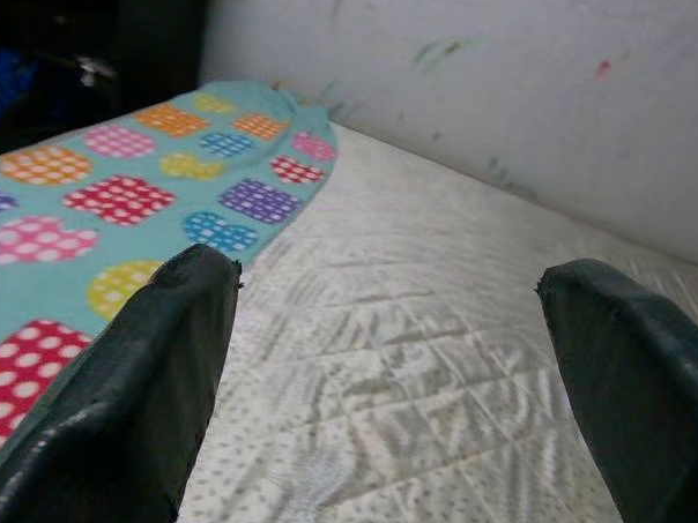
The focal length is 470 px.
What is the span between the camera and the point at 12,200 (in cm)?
71.4

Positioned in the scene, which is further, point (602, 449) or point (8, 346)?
point (8, 346)

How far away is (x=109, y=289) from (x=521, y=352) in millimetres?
629

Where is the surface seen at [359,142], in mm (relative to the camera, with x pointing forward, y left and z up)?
(1336, -32, 342)

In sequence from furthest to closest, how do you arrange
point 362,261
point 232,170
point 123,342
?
point 232,170 > point 362,261 > point 123,342

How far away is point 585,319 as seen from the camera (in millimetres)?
85

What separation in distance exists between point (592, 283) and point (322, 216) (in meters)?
0.867

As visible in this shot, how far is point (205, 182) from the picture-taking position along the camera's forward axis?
90.6 centimetres

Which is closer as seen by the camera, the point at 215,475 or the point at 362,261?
the point at 215,475

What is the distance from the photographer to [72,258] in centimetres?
65.2

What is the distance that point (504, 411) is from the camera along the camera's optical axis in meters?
0.646

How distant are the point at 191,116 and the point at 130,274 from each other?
23.51 inches

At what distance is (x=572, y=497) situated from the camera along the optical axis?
0.563 metres

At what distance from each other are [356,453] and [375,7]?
118.9 centimetres

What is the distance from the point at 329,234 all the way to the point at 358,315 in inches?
8.67

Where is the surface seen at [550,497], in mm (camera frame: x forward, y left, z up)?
(554, -239, -279)

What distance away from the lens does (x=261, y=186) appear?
0.963m

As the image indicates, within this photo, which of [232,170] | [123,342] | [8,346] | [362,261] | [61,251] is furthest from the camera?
[232,170]

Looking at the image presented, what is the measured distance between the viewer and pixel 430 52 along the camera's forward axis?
129.0cm

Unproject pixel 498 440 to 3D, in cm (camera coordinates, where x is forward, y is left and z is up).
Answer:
(60.1, -19.2, -23.0)

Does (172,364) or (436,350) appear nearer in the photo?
(172,364)

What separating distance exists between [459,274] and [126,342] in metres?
0.881

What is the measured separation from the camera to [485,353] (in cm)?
73.6
